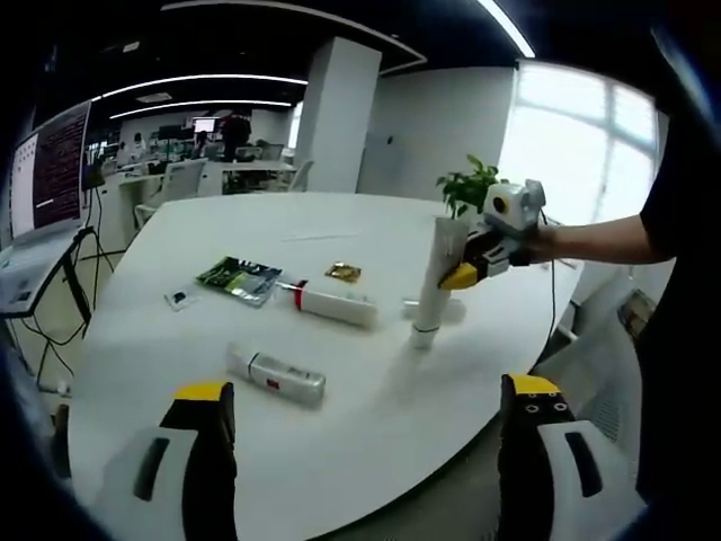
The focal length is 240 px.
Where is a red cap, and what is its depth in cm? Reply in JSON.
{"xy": [297, 295], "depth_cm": 35.5}
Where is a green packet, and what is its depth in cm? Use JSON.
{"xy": [242, 278], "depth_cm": 40.0}
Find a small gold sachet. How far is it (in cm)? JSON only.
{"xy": [345, 272], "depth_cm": 50.0}
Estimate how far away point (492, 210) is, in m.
0.29
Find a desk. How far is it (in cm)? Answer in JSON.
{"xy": [372, 417], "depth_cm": 22.7}
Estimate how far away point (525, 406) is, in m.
0.07
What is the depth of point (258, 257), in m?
0.49
